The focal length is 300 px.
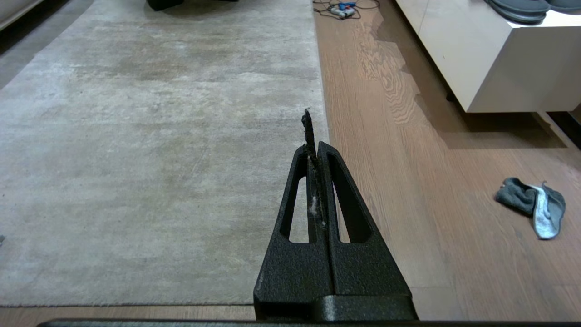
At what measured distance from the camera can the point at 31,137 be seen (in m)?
1.113

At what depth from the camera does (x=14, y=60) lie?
1.465 meters

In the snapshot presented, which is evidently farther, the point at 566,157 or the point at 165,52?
the point at 165,52

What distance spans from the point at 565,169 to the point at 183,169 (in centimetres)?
132.1

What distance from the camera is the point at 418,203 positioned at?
91.2 cm

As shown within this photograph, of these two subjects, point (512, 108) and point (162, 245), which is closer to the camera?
point (162, 245)

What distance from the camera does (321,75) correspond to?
4.513ft

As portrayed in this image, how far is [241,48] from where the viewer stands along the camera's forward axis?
1.532 meters

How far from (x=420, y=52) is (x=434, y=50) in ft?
0.956

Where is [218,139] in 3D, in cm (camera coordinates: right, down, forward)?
(-26.9, -11.4, 109.7)

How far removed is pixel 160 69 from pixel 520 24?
4.602 ft

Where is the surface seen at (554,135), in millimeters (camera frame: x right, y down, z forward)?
(1020, -135, 1118)

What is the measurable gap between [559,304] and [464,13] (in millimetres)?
927

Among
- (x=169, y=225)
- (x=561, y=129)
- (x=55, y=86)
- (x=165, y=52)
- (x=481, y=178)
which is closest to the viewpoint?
(x=169, y=225)

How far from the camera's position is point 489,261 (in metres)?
0.789

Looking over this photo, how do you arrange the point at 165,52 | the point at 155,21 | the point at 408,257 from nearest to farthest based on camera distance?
1. the point at 408,257
2. the point at 165,52
3. the point at 155,21

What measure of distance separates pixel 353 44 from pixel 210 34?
2.588ft

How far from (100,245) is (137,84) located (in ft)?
2.629

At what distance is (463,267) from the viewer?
30.75 inches

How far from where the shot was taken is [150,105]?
1.230 meters

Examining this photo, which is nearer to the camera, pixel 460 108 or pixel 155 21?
pixel 460 108

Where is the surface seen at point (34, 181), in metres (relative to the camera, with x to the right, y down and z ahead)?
(-0.857, 0.038, 0.978)

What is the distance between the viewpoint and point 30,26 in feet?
5.597
